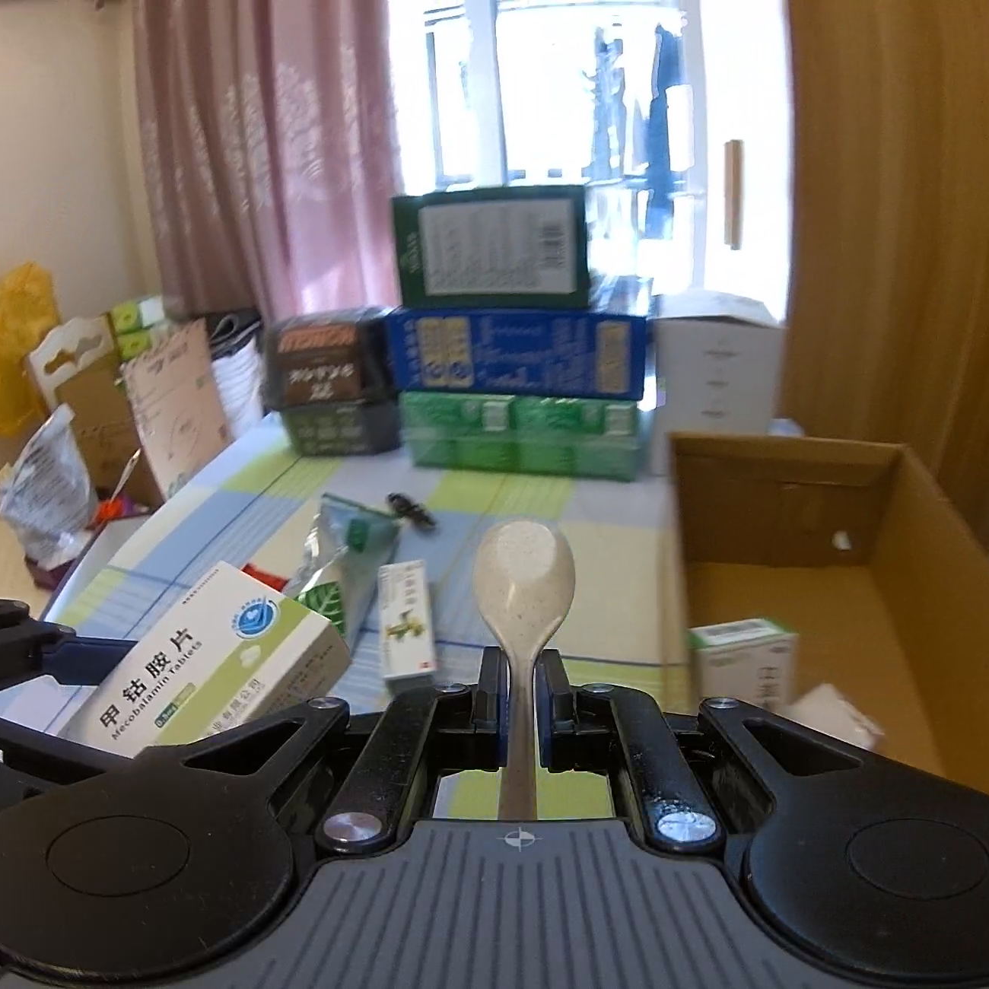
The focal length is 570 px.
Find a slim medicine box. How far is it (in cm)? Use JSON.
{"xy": [407, 628], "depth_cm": 42.3}
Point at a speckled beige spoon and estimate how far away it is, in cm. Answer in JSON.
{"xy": [525, 586], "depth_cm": 15.8}
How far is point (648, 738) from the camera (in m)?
0.078
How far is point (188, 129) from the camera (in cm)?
127.6
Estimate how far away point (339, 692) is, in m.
0.406
